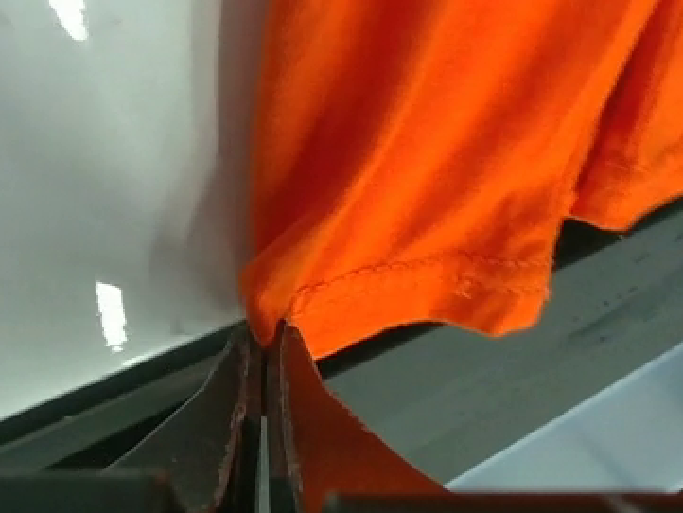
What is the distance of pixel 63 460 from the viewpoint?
15.1cm

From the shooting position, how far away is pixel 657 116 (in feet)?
0.555

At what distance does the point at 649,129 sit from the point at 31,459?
150 mm

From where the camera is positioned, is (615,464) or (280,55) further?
(615,464)

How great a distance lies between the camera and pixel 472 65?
136 mm

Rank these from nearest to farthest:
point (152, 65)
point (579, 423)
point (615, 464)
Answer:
point (152, 65)
point (579, 423)
point (615, 464)

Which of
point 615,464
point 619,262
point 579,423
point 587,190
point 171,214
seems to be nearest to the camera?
point 171,214

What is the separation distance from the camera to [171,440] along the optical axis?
88 millimetres

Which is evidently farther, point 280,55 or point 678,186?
point 678,186

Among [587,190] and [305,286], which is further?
[587,190]

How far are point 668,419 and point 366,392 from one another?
0.359 metres

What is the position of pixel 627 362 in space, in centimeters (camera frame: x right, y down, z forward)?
(12.6, 4.7, 34.1)

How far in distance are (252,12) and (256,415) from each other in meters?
0.057

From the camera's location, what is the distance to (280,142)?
0.398ft

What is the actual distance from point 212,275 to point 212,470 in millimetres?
66

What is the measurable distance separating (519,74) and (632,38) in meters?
0.025

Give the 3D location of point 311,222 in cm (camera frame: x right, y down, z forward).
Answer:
(-0.5, -0.6, 12.8)

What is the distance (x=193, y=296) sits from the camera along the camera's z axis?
14.1 cm

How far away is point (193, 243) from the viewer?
13.1 cm

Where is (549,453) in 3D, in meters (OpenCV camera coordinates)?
(0.100, 0.096, 0.372)

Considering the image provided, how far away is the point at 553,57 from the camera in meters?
0.143

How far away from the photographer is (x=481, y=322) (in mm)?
173
